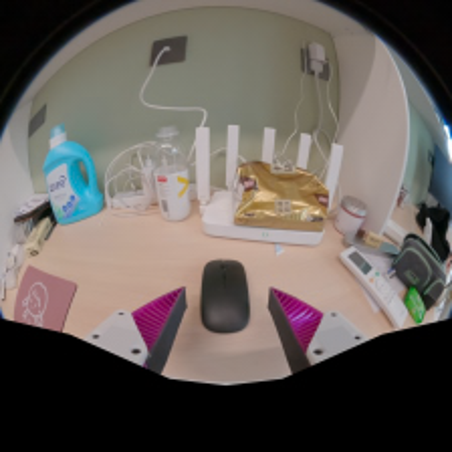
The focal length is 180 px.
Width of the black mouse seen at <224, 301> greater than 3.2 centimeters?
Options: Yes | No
Yes

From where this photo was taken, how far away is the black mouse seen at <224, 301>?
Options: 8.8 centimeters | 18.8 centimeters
18.8 centimeters

